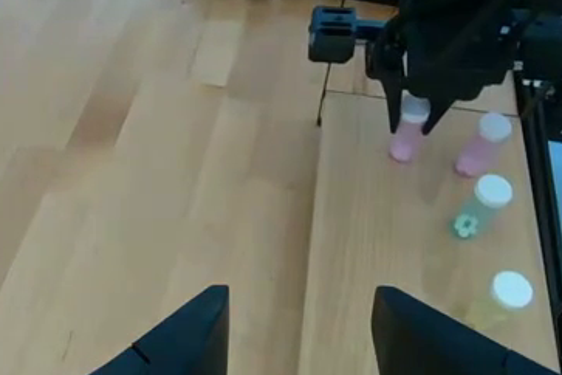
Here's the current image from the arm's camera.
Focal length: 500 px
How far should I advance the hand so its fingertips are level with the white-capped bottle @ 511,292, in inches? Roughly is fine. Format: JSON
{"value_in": 8}
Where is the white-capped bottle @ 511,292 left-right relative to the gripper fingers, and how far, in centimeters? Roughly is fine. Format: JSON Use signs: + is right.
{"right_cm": 16}
